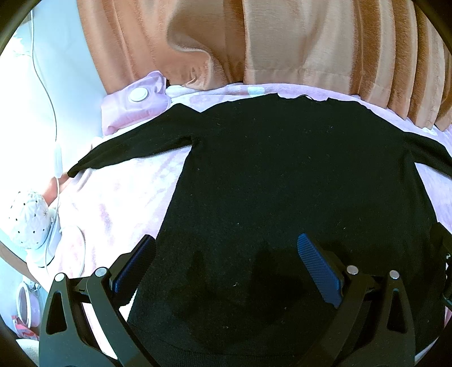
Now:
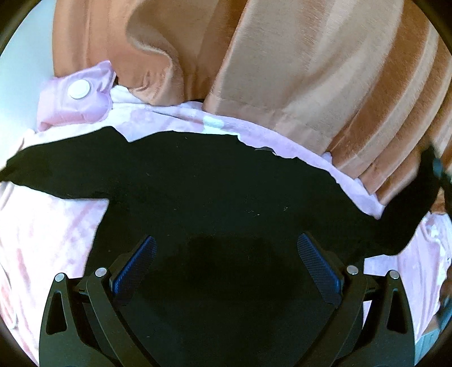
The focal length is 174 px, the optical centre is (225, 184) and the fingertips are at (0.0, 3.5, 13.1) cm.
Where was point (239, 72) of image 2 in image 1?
[260, 47]
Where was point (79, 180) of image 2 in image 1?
[160, 141]
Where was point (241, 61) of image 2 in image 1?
[258, 38]
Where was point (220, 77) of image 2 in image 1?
[248, 54]
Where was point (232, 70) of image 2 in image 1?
[255, 46]
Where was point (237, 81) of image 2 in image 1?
[261, 54]
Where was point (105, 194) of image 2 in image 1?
[189, 139]
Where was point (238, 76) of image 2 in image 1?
[260, 50]
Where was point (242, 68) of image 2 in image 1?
[261, 43]
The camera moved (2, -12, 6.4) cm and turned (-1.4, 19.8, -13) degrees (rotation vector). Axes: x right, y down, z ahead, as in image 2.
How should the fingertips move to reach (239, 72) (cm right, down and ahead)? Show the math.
Same point in image 1: (260, 47)
Lens distortion: too large to triangulate
Depth by eye ≈ 26.0 cm
Right of the camera ≈ 2.4 cm
Down from the camera ≈ -19.8 cm
Offset = (right, down, depth) − fingertips = (2.4, -19.8, 26.0) − (0.0, 3.5, 13.1) = (2.4, -23.3, 12.9) cm
Is that point where the fingertips would close? no
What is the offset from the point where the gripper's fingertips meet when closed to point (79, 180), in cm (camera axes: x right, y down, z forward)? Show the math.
Same point in image 1: (160, 141)
Lens distortion: too large to triangulate
Depth by eye ≈ 18.1 cm
Right of the camera ≈ -20.8 cm
Down from the camera ≈ -0.6 cm
Offset = (right, down, depth) − fingertips = (-20.8, -0.6, 18.1) − (0.0, 3.5, 13.1) = (-20.8, -4.1, 5.0) cm
Is that point where the fingertips would close? no
